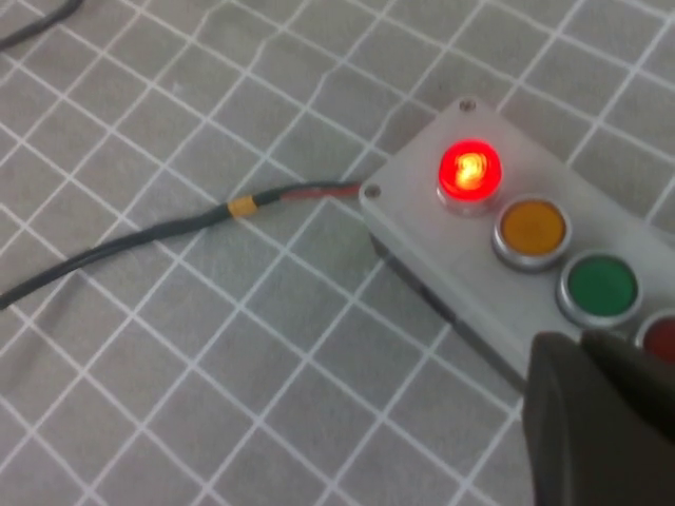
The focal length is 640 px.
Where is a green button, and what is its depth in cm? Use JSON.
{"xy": [601, 281], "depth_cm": 23.7}
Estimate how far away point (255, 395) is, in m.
0.326
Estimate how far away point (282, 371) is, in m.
0.328
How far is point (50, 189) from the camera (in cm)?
39.7
